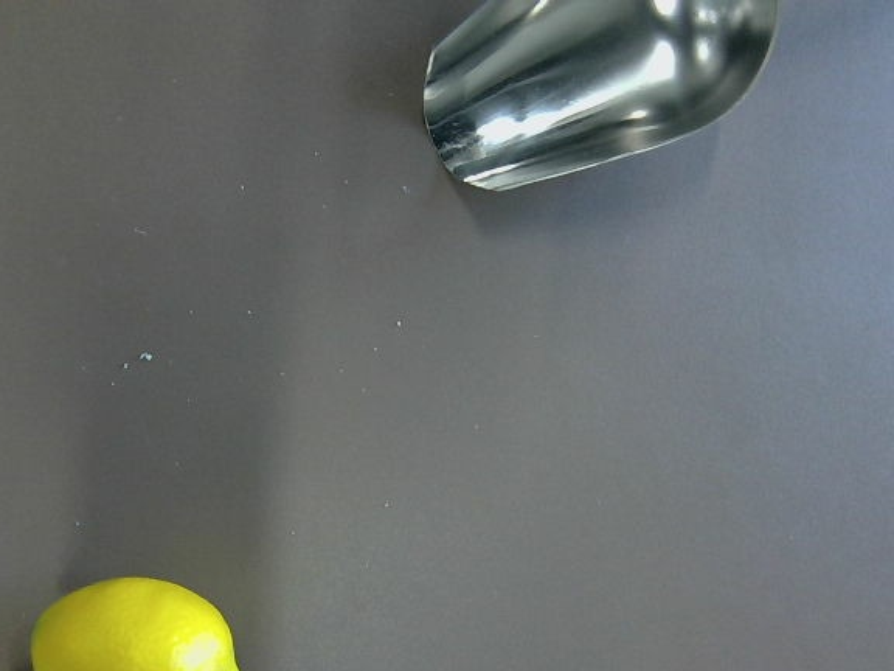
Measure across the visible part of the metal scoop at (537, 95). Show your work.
True size ≈ 13.4 cm
Endpoints: (424, 95), (742, 95)
Apparent size = 742 - 424 = 318 px
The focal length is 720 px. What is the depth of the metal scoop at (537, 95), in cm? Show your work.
Depth = focal length × true size / apparent size = 720 × 13.4 / 318 = 30.3 cm
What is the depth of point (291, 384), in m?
0.342
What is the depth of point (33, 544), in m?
0.344
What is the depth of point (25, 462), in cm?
34.1
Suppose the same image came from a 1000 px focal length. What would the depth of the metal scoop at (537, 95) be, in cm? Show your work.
Depth = focal length × true size / apparent size = 1000 × 13.4 / 318 = 42.1 cm
